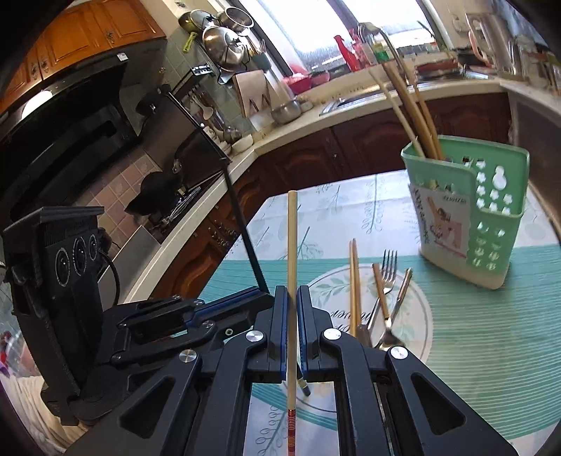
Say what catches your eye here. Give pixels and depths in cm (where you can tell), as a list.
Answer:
- spoon (387, 338): 20.5 cm
- tablecloth (491, 333)
- fork (385, 277): 26.3 cm
- pale wooden chopstick (291, 238)
- holder (466, 214): 15.5 cm

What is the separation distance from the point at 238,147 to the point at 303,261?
33.90 inches

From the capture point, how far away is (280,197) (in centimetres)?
60.4

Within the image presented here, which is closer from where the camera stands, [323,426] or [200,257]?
[323,426]

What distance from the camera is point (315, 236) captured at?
402mm

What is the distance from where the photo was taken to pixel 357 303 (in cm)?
25.5

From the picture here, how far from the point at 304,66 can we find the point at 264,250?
132.9 cm

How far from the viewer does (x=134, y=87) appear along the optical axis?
81.0 cm

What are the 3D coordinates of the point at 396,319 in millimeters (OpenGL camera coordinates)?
(120, -86, -216)

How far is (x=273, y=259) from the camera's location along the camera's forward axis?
0.415 meters

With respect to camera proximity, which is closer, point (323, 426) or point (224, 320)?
point (224, 320)

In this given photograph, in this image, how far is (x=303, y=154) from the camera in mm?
836

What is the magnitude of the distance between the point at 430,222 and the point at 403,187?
19.3 centimetres

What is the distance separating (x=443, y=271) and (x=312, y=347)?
234mm

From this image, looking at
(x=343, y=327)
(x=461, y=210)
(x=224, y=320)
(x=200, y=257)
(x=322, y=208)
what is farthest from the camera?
(x=200, y=257)

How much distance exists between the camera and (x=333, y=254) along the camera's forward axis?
344mm

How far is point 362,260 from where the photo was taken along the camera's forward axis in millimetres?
304

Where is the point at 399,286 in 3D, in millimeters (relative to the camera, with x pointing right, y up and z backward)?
(136, -53, -243)
